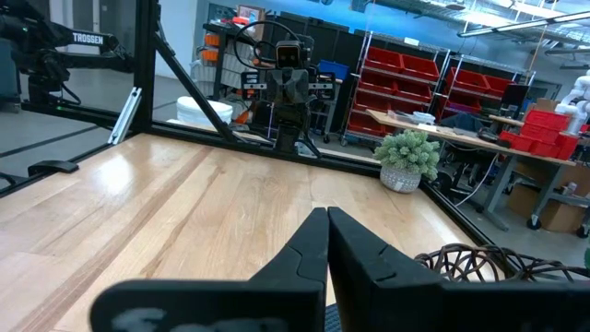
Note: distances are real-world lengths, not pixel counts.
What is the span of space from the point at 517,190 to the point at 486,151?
0.66m

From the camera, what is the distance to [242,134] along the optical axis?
33.81 inches

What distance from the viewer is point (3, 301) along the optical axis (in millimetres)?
251

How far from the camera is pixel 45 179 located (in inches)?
17.25

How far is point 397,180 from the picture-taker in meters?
0.68

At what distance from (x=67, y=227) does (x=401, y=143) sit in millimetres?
611

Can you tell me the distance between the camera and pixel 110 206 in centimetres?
41.1

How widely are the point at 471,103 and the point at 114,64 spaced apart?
4.32m

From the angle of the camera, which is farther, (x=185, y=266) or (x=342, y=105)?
(x=342, y=105)

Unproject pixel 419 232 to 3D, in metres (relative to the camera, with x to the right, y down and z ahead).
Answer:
(0.219, 0.116, 0.527)

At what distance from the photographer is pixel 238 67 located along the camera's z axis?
2.56 meters

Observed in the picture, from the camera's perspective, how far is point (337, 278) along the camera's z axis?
0.09 meters

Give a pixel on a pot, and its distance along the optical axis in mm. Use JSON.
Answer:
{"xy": [400, 179], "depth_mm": 672}

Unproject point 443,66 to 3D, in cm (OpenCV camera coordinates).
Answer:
(196.2, -133.9, 393.4)

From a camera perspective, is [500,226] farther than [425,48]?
No

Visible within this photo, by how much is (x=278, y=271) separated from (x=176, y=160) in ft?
1.96

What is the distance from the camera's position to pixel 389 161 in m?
0.67

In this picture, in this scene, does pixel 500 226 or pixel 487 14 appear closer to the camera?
pixel 500 226
